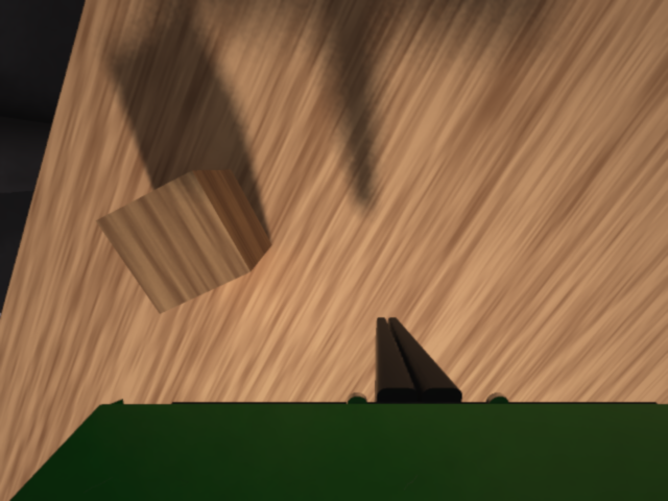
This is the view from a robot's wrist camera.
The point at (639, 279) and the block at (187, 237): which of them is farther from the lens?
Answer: the point at (639, 279)
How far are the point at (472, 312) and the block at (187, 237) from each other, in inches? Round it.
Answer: Close to 5 in.
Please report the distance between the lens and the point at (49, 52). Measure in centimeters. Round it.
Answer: The depth is 41 cm.
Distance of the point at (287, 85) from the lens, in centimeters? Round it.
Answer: 13 cm.
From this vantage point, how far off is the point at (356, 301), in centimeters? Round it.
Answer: 15 cm, roughly.
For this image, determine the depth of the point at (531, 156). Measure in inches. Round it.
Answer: Estimated at 5 in.
